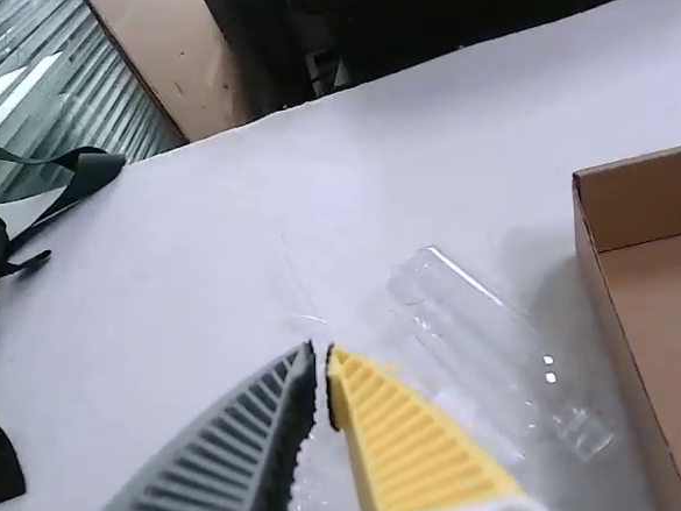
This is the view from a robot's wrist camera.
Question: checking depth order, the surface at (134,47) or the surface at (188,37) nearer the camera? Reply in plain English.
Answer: That's the surface at (134,47).

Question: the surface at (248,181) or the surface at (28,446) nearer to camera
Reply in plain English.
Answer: The surface at (28,446) is nearer the lens.

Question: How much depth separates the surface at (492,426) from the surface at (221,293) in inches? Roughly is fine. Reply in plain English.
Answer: 5 inches more distance.

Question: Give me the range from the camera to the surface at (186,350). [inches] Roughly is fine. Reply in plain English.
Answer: I'd estimate 13 inches.

